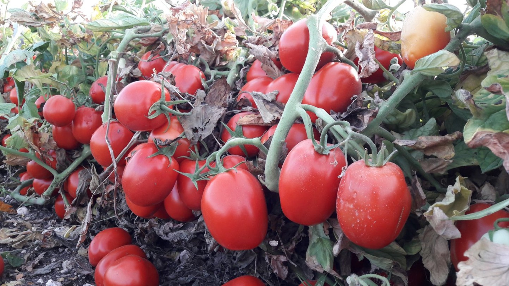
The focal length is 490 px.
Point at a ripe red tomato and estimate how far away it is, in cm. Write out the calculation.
Pixel: (372, 202)
Edge pixels: (370, 248), (374, 167)
Apparent span = sqrt((374 - 370)^2 + (248 - 167)^2) = 81 px
Real span: about 6.5 cm
Distance = focal length * real span / apparent span = 490 * 6.5 / 81 = 39.3 cm
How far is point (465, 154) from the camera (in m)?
0.474
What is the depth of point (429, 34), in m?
0.460
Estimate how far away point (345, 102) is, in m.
0.513
